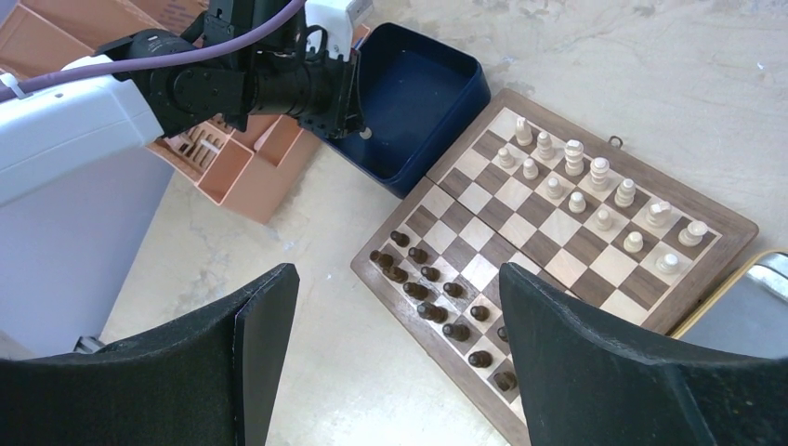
In the direction the fingers point, how far is the board at (479, 216) ahead of the jaws?
A. 8 inches
B. 5 inches

A. 8 inches

For the board at (479, 216), what's the left/right correction for the gripper?
A. 3 inches right
B. 3 inches left

A. 3 inches right

